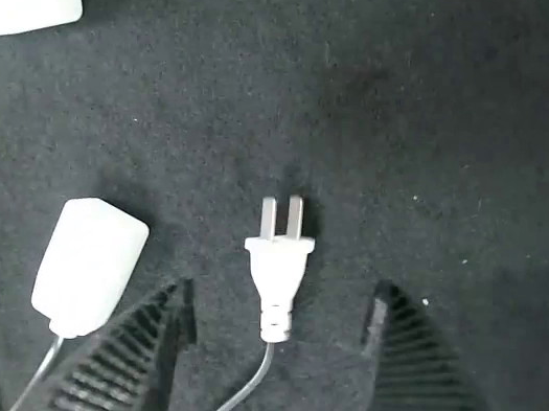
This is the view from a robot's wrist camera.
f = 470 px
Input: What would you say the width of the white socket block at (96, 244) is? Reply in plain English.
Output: 3.3 cm or so.
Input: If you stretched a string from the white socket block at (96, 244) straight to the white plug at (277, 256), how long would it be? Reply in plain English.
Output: Looks like 6.8 cm.
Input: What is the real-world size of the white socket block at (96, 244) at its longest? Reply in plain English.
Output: That's around 5.8 cm.
